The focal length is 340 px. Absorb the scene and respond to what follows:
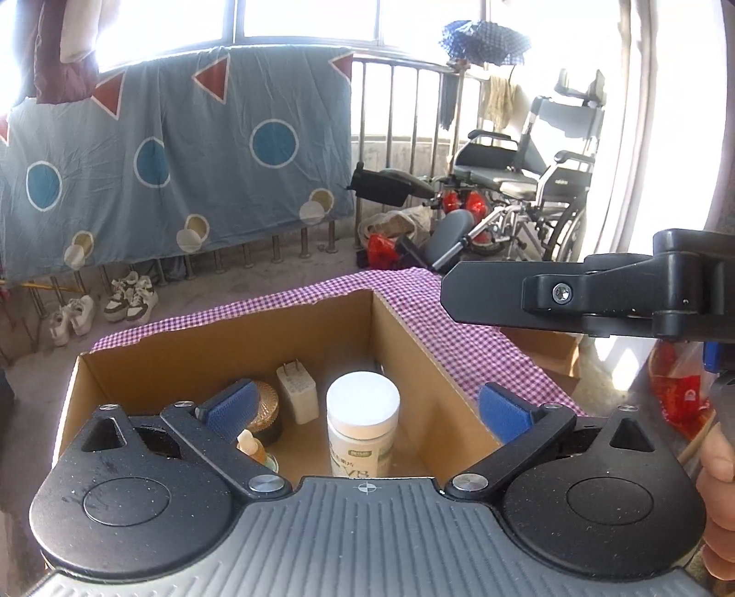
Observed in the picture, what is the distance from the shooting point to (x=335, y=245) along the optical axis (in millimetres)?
1671

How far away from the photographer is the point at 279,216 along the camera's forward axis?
141.0cm

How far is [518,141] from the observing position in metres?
1.390

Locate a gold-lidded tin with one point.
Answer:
(266, 407)

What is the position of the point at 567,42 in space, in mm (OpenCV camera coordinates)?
(926, -1224, 1078)

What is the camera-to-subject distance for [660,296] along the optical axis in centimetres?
5.7

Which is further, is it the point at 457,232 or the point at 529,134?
the point at 529,134

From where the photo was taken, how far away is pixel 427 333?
436mm

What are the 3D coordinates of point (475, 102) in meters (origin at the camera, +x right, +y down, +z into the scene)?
(0.559, -1.066, 1.563)

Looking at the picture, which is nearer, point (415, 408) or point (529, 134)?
point (415, 408)

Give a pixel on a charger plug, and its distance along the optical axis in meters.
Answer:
(298, 390), 0.292 meters

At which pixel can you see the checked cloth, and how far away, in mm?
(464, 339), 427 mm

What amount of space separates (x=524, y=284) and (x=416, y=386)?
0.205 meters

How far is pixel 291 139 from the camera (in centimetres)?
126.0

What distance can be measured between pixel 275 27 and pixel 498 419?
171.0cm

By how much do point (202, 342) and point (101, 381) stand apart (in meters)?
0.113

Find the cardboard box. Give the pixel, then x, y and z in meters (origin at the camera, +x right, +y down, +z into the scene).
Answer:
[413,339], at (0.034, 0.028, 0.267)

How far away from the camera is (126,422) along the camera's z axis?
73 millimetres

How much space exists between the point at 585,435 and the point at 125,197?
4.813ft

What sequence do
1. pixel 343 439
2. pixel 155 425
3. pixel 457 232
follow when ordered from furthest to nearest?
pixel 457 232, pixel 343 439, pixel 155 425

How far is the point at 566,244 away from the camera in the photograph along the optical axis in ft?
3.560

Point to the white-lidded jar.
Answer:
[362, 425]
